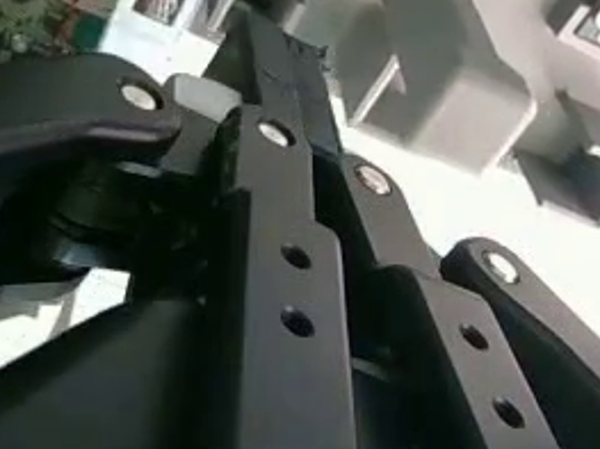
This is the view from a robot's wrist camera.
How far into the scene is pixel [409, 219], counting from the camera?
Roughly 0.123 m
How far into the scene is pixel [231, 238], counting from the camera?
Roughly 0.094 m
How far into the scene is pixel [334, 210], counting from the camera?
Roughly 0.121 m
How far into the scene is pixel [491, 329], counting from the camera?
Roughly 0.102 m
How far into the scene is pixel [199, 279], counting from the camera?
Roughly 0.101 m
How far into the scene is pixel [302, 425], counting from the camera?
Roughly 0.073 m
